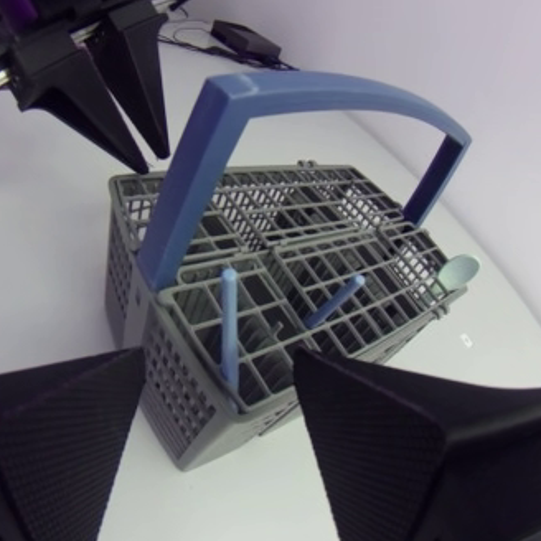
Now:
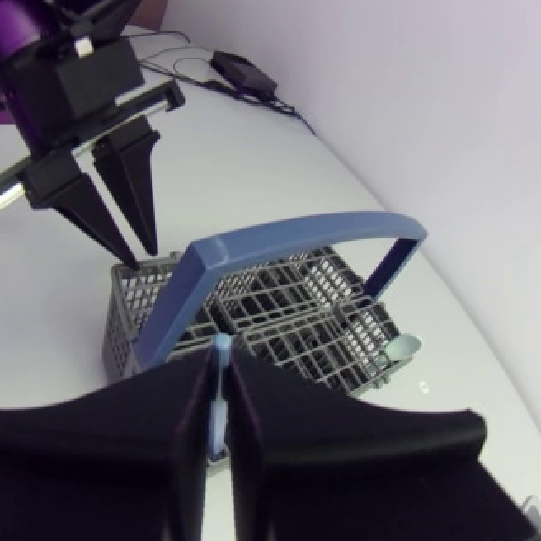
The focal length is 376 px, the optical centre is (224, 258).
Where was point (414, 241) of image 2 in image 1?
[459, 148]
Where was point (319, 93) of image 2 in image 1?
[324, 53]
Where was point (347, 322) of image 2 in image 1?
[392, 246]
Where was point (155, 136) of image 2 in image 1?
[158, 20]
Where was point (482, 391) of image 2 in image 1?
[522, 345]
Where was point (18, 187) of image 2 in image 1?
[4, 73]
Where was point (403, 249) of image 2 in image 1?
[446, 160]
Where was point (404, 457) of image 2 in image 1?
on the gripper
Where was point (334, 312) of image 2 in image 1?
[375, 234]
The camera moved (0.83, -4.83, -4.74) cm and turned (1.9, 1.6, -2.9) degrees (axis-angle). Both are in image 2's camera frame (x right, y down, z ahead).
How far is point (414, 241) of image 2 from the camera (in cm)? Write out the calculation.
Match in image 1: (459, 148)
Lens distortion: too large to triangulate
Estimated depth ≈ 26.9 cm
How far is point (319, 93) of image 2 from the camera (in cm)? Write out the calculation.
Match in image 1: (324, 53)
Lens distortion: too large to triangulate
Estimated depth ≈ 94.1 cm
